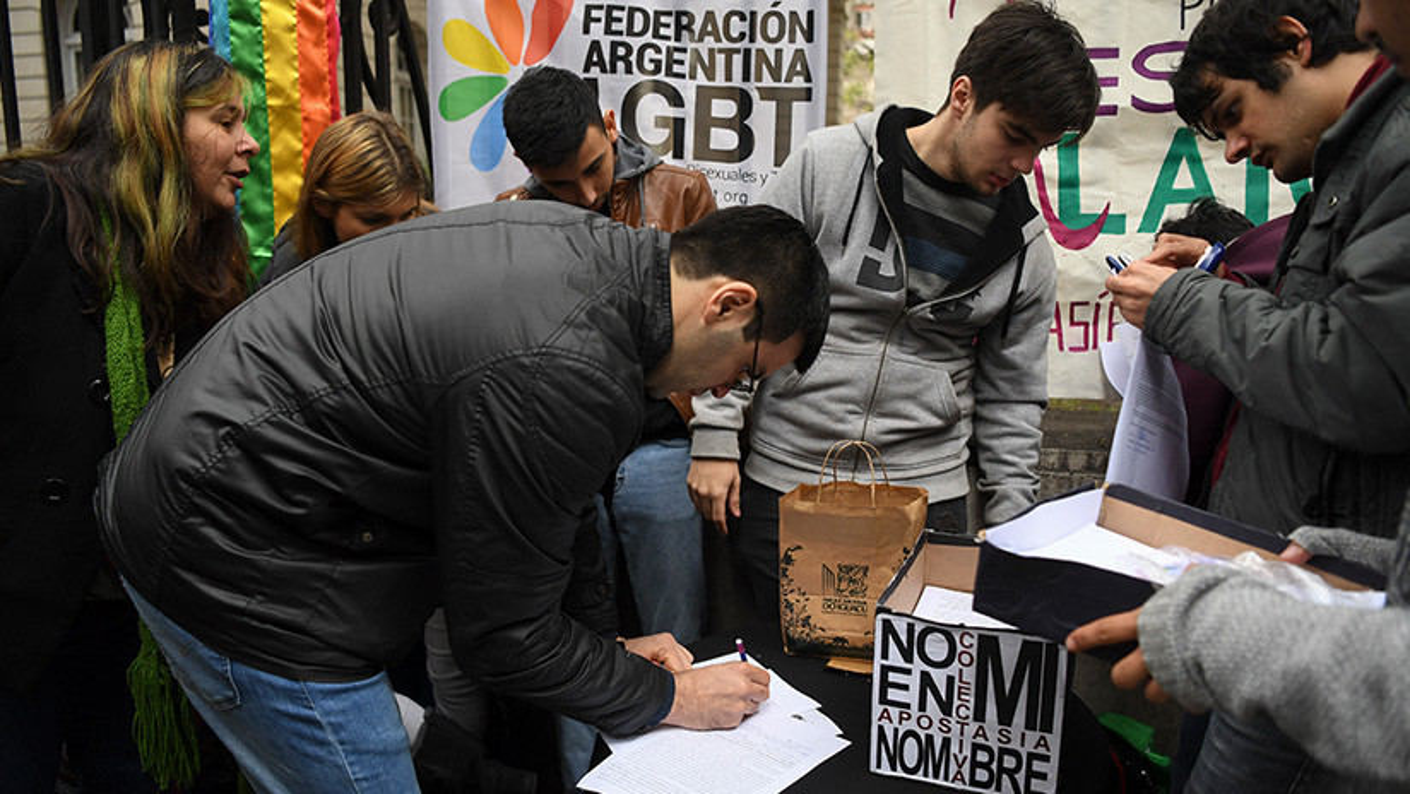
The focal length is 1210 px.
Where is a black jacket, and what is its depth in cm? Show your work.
Pixel: (406, 454)
Opposite edges: (149, 598), (668, 310)
Size in the image = √((668 - 149)² + (598 - 310)²) = 594 px
True size ≈ 56.9 cm
Distance from the camera = focal length · true size / size in the image = 1210 · 56.9 / 594 = 115.9 cm
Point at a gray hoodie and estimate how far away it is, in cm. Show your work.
Pixel: (900, 344)
Opposite edges: (859, 118), (935, 498)
Size in the image = √((935 - 859)² + (498 - 118)²) = 388 px
True size ≈ 53.4 cm
Distance from the camera = focal length · true size / size in the image = 1210 · 53.4 / 388 = 166.5 cm
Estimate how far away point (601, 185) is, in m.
2.00
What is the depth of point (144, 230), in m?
1.50
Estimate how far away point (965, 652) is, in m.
1.18
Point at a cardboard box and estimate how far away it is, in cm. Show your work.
Pixel: (1111, 591)
Opposite edges: (977, 577), (1378, 574)
Size in the image = √((1378 - 977)² + (577 - 574)²) = 401 px
True size ≈ 34.7 cm
Distance from the camera = focal length · true size / size in the image = 1210 · 34.7 / 401 = 104.7 cm
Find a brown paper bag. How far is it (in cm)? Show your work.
Pixel: (842, 555)
Opposite edges: (810, 654), (875, 447)
Size in the image = √((875 - 810)² + (654 - 447)²) = 217 px
True size ≈ 24.7 cm
Distance from the camera = focal length · true size / size in the image = 1210 · 24.7 / 217 = 137.7 cm
